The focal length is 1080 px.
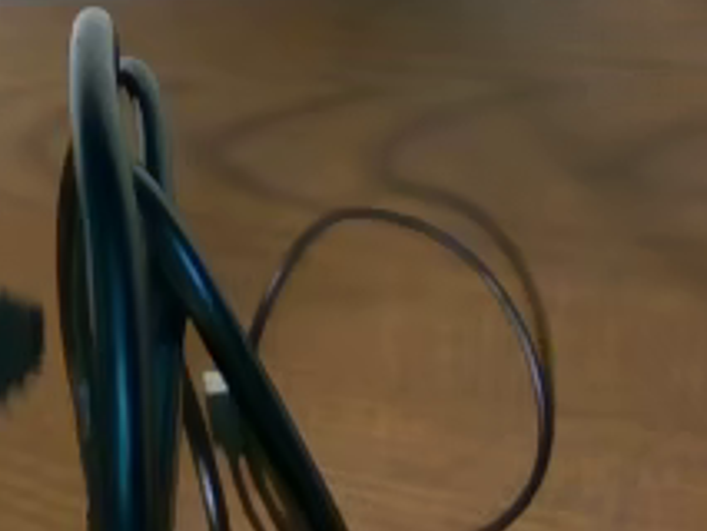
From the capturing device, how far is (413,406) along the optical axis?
1.638 feet

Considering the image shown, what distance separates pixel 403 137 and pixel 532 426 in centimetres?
15.5

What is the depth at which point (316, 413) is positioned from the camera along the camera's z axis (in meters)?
0.51

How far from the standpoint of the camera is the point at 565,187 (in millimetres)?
521

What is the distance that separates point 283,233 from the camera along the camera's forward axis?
1.795ft

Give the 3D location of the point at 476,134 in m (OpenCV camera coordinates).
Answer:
(0.055, -0.062, 0.541)

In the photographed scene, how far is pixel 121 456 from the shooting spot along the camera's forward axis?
0.09 metres

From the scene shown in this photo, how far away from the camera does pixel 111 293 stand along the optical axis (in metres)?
0.09

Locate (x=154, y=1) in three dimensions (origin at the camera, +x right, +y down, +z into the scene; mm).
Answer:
(-116, -154, 622)

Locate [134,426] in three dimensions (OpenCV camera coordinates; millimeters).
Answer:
(-18, 13, 85)

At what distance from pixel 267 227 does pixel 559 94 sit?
149 mm

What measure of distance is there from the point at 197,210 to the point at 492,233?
149 mm

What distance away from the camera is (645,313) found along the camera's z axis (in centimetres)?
49.1

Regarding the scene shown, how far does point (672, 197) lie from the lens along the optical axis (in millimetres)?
507

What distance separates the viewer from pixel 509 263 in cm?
51.4

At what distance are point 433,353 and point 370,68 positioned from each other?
0.16 meters
